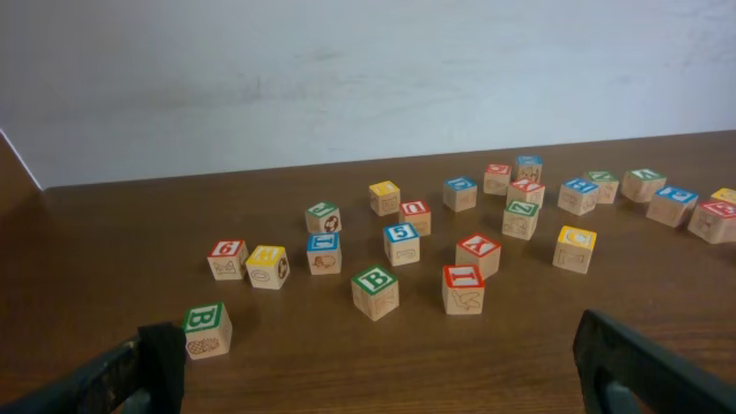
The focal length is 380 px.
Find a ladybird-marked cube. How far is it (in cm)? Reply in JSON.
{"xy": [208, 327], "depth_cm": 29.1}
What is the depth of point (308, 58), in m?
0.547
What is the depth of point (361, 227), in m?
0.453
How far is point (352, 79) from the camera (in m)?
0.566
